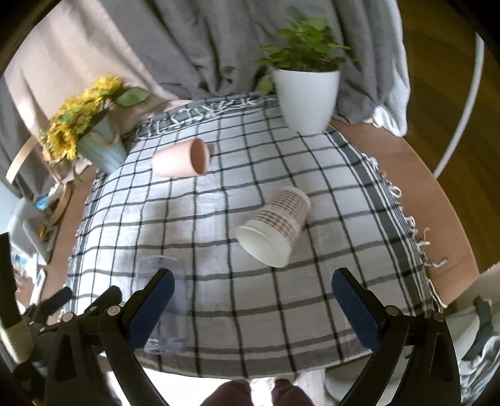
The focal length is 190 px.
Q: To reach the white plant pot at (306, 95), does the pink cup at (188, 158) need to go left or right, judging by the image?
A: Right
Q: In the picture, would the checked paper cup at (269, 234) be moved right or left to get to the pink cup at (188, 158)?
A: Left
Q: Which direction, right or left, would a robot push the checked paper cup at (269, 234) to get it to the blue vase at (101, 146)?
A: Left
Q: If the gripper fingers can only open to 10 centimeters, is the checked paper cup at (269, 234) narrow enough to fit between them?
A: Yes
Q: Which way, left or right, should the checked cloth at (257, 319) be dragged across the image to reach the blue vase at (101, 146)?
A: Left
Q: which way does the pink cup at (188, 158) move in the image to get to the checked cloth at (257, 319), up or down?
A: Down
Q: Okay, so there's the blue vase at (101, 146). Is the checked paper cup at (269, 234) closer to the camera than that, or farther?
A: Closer
Q: In screen terms, is the checked cloth at (257, 319) up or down from the checked paper cup at (269, 234)?
A: Down
